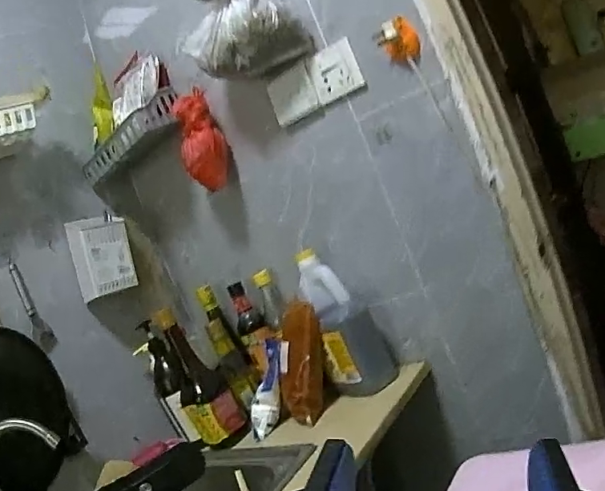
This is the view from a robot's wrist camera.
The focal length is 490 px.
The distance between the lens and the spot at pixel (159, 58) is 0.978 metres.
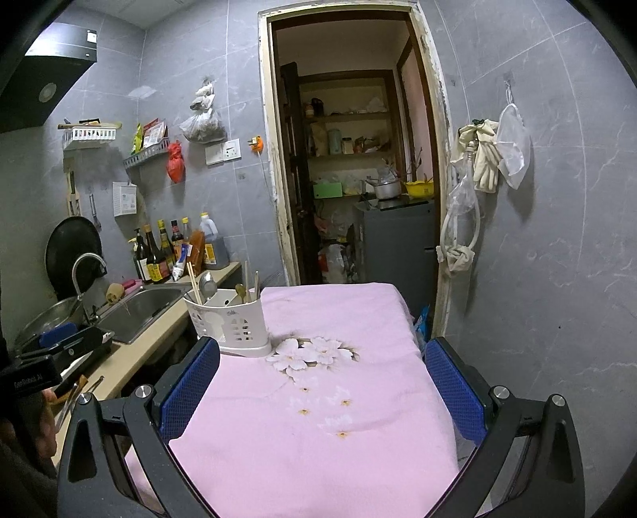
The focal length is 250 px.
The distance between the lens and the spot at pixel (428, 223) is 1.328 metres.
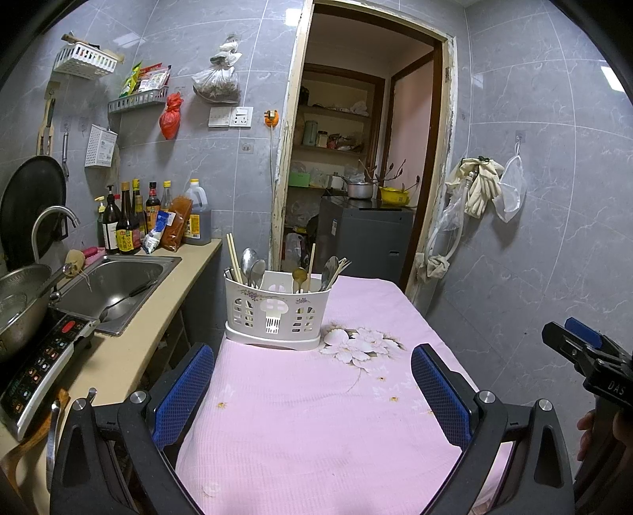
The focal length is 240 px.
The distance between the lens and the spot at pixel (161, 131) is 0.727 metres.
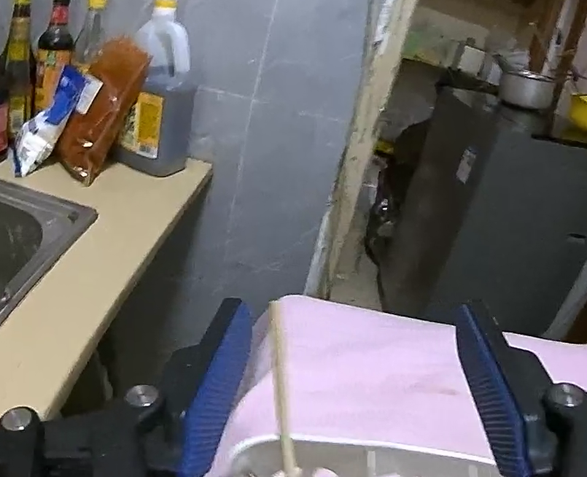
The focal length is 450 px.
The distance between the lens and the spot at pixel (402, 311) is 1.486 metres.
